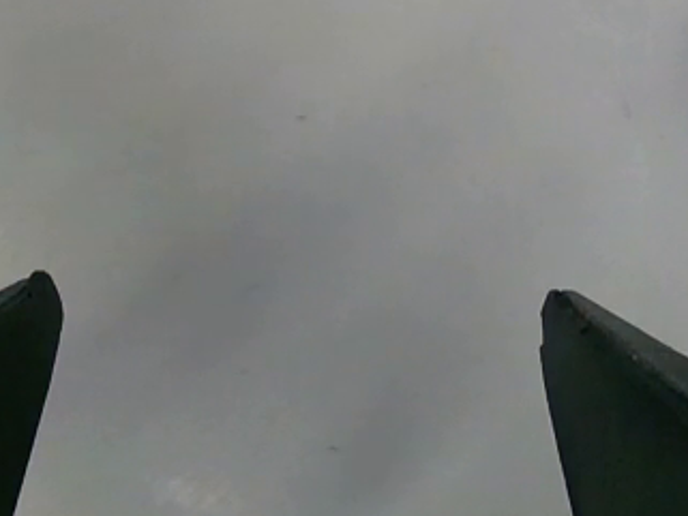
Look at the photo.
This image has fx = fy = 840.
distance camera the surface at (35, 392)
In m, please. 0.14 m
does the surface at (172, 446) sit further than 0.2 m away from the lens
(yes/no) yes
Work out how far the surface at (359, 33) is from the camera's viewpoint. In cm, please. 38 cm
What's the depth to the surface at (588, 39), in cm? 42 cm
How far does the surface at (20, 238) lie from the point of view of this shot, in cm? 33 cm
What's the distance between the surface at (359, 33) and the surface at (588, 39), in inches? 5 in
